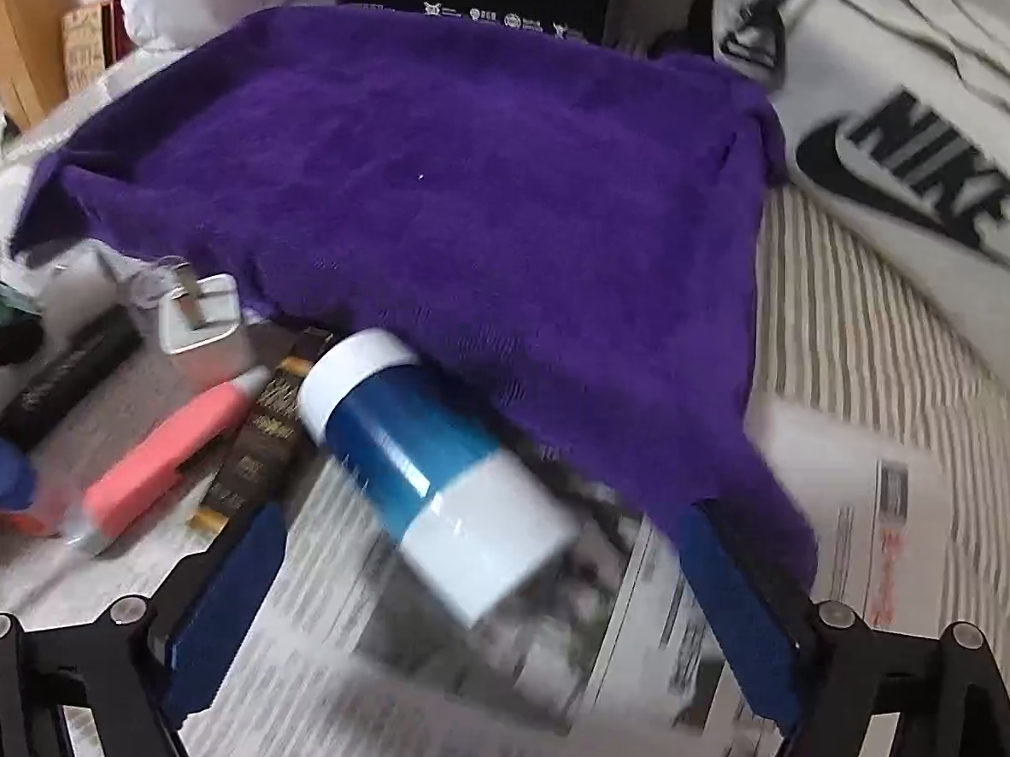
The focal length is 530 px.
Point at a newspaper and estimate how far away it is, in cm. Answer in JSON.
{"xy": [583, 739], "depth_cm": 10.6}
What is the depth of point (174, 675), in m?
0.06
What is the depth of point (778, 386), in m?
0.17
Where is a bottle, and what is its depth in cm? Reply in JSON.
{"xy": [469, 515], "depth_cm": 10.9}
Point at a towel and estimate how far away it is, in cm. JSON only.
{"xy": [540, 210], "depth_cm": 21.0}
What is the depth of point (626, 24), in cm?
36.4
